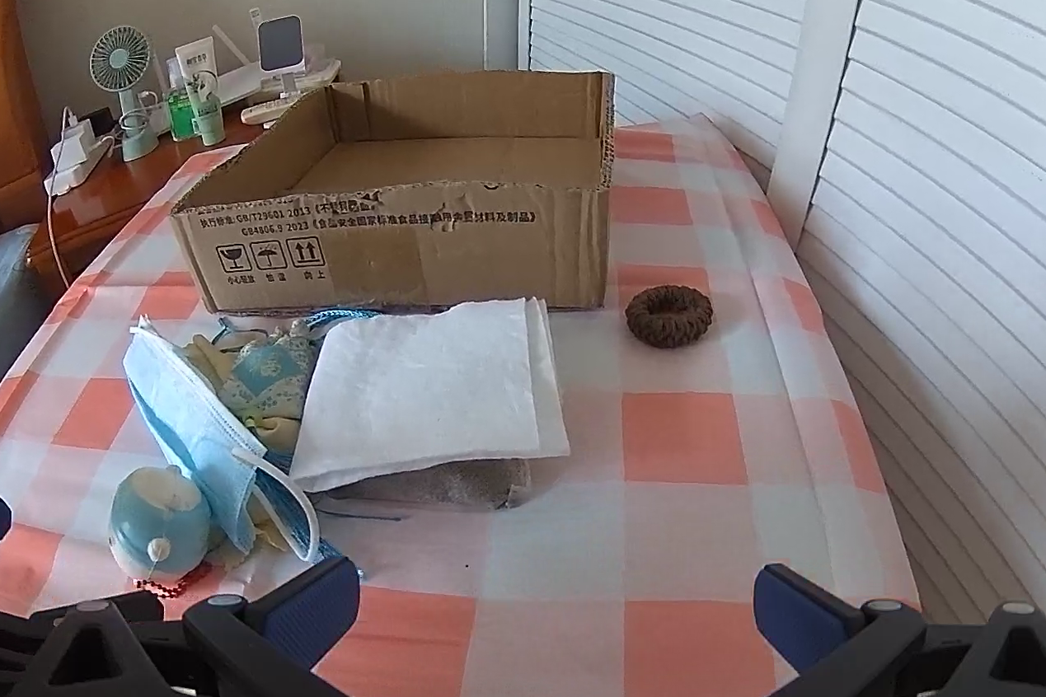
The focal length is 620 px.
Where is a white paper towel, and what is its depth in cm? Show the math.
Pixel: (462, 384)
Opposite edges: (304, 410), (556, 372)
Span in the image = sqrt((556 - 304)^2 + (410 - 372)^2) = 255 px
Physical span: about 11.1 cm
Depth = focal length * physical span / span in the image = 620 * 11.1 / 255 = 27.0 cm
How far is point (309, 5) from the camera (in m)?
0.812
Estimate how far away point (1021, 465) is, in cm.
31.2
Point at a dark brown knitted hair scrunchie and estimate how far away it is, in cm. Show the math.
Pixel: (668, 317)
Opposite edges: (626, 316), (712, 316)
Span in the image = 712 - 626 = 86 px
Physical span: about 4.7 cm
Depth = focal length * physical span / span in the image = 620 * 4.7 / 86 = 33.9 cm
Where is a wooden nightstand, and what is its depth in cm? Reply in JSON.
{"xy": [96, 209], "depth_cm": 59.0}
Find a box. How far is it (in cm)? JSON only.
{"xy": [430, 187], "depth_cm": 28.2}
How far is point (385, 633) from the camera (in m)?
0.217
